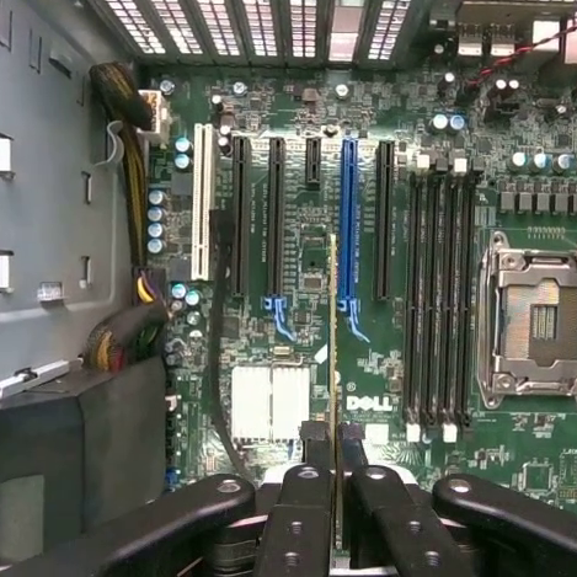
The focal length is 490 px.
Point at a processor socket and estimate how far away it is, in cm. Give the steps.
Location: (543, 298)
Endpoints: (542, 394), (545, 250)
Span in the image = √((545 - 542)² + (394 - 250)²) = 144 px
True span ≈ 8.4 cm
Distance = focal length · true span / span in the image = 490 · 8.4 / 144 = 28.6 cm
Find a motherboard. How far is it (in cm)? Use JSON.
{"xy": [469, 206], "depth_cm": 27.9}
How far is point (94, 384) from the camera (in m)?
0.18
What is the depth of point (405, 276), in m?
0.28
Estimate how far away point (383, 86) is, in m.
0.28
